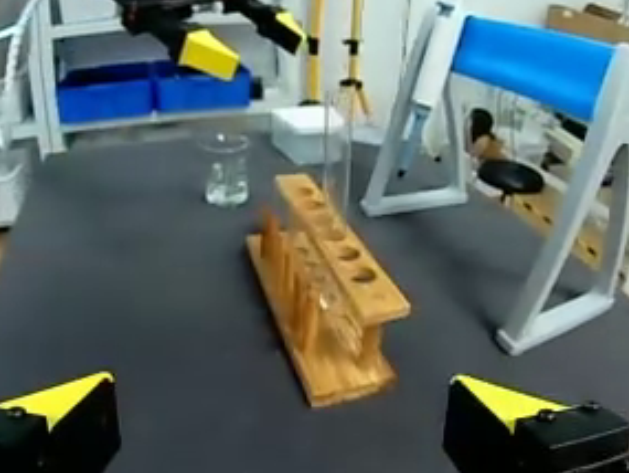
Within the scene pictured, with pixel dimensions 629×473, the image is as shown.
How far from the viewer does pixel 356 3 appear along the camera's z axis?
81.31 inches

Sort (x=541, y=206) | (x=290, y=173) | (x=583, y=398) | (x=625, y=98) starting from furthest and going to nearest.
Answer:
(x=541, y=206) → (x=290, y=173) → (x=583, y=398) → (x=625, y=98)

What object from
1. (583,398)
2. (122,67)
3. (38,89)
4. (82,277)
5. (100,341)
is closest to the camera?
(583,398)

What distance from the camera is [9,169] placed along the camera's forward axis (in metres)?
1.850

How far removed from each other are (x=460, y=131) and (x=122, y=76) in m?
2.037

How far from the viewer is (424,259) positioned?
0.523m

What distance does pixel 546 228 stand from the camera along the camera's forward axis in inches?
91.34

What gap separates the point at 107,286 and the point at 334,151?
0.912 ft

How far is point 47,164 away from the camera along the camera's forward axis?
738 mm

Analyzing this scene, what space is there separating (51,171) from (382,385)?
2.174 feet

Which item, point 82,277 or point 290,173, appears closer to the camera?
point 82,277

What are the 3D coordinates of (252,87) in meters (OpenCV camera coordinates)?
(-0.284, -0.695, 2.086)

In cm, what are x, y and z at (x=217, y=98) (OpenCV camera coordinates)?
(-41.5, -59.4, 191.8)

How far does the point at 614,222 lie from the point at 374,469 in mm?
320

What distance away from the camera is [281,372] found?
0.367 metres

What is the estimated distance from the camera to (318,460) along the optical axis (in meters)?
0.293

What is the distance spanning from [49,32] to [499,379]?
1.978 m

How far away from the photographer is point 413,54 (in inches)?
21.23

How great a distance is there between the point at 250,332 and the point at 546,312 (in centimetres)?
28.6

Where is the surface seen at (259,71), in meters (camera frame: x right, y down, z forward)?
(-0.302, -0.917, 2.478)

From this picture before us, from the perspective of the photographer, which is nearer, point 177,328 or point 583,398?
point 583,398

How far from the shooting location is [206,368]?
1.194ft

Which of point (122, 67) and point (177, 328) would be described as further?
point (122, 67)
